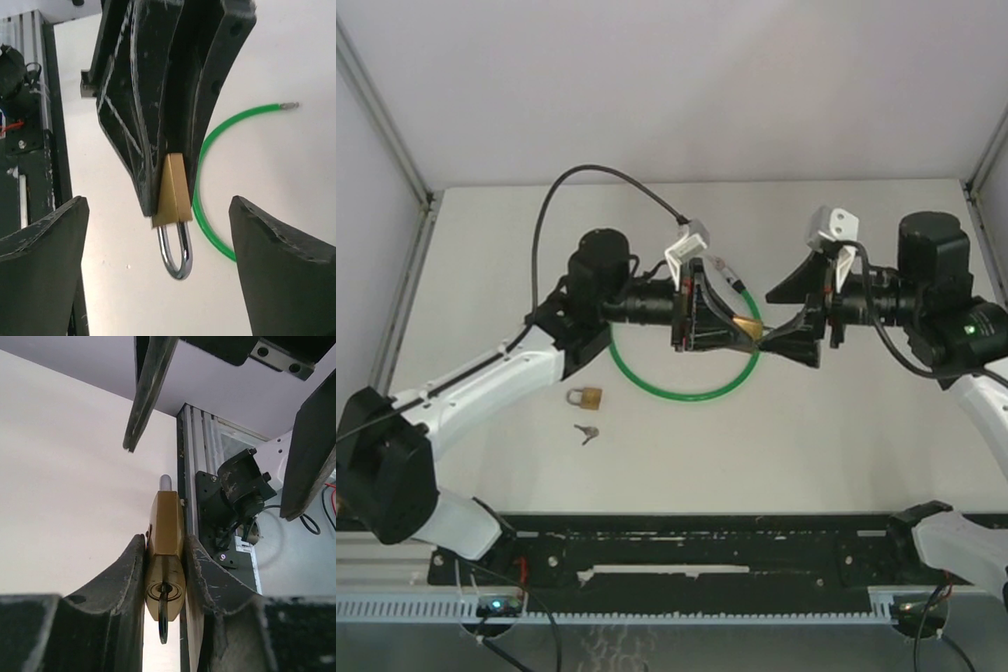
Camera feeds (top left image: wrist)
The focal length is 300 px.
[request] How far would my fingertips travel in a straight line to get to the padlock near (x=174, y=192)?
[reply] around 2.0 cm
